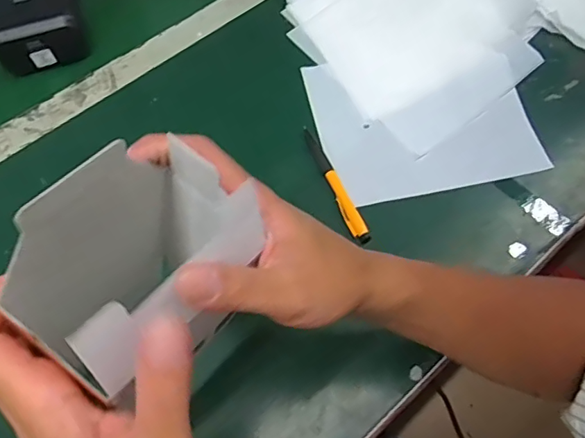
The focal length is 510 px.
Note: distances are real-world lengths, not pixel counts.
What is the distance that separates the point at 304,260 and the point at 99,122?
1.135ft

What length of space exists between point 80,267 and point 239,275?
0.233 feet

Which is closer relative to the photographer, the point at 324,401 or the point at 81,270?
the point at 81,270

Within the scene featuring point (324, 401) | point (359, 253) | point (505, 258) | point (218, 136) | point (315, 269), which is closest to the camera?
point (315, 269)

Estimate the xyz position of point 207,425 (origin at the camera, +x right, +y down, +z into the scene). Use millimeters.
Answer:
(-108, 261, 647)

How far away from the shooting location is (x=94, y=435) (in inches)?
7.85

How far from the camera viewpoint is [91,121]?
501 millimetres

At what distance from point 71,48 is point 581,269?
138.1 centimetres

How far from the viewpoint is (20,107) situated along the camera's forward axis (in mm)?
550

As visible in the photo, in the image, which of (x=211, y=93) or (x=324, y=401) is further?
(x=211, y=93)

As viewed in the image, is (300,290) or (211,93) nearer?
(300,290)

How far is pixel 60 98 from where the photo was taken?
1.681ft

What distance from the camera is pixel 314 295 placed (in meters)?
0.235

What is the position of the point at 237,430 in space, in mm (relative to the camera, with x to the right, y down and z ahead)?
(-70, 271, 655)

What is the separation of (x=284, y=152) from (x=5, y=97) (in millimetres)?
312

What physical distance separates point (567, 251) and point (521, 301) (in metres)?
1.211

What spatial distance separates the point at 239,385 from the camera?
66.3 cm

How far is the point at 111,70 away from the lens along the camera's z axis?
53.0 centimetres

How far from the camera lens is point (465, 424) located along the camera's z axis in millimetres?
723

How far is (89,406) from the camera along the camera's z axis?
8.04 inches

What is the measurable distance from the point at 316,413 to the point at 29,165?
1.140 ft

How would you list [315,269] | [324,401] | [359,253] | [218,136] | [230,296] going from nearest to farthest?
[230,296], [315,269], [359,253], [324,401], [218,136]

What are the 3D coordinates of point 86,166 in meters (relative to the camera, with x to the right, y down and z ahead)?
(-0.080, -0.020, 0.198)
